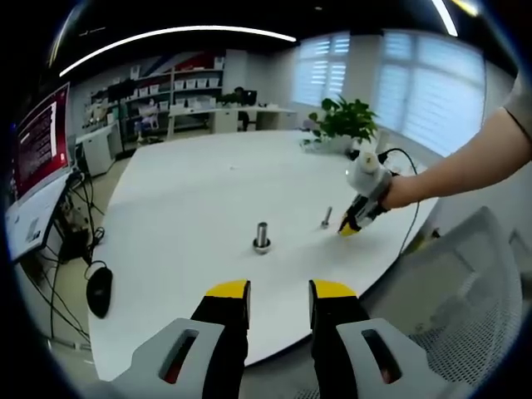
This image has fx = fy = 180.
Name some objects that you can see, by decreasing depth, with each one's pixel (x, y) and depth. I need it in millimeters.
- white storage bin: [219, 61], 3566 mm
- white storage bin: [179, 85], 3396 mm
- white desk: [221, 120], 2579 mm
- green potted plant: [343, 122], 846 mm
- white desk: [185, 218], 397 mm
- silver metal bolt: [261, 244], 337 mm

